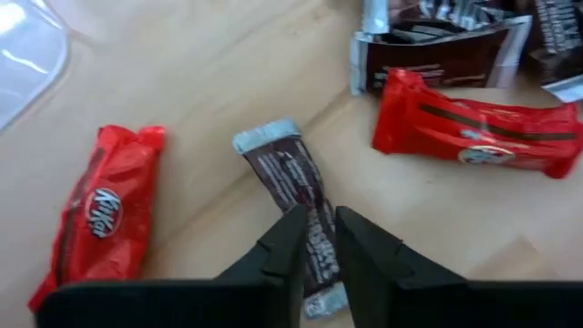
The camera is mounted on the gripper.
1. Which would the camera see as farther away: the red bar at pixel (98, 219) or the spot at (216, 46)? Return JSON.
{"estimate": "spot at (216, 46)"}
2. How far does the camera sit from the dark brown bar at pixel (291, 178) (centimetres)? Return JSON.
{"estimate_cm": 13.3}
3. depth of the spot at (528, 31)
Answer in centimetres. Return JSON.
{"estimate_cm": 12.6}
4. Say the depth of the spot at (317, 47). Answer in centimetres. Return JSON.
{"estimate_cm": 14.7}
5. What's the camera's distance to the spot at (514, 251) (centimetres)? Return JSON.
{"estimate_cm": 13.3}
6. Judging from the image, how far is the dark brown bar at pixel (291, 178) from the red bar at pixel (98, 219) (centimetres)? Return JSON.
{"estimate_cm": 8.7}
7. Tell me how far into the scene the spot at (547, 210) sits, measured from the camera. Answer in centimetres. Return JSON.
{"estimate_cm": 13.3}
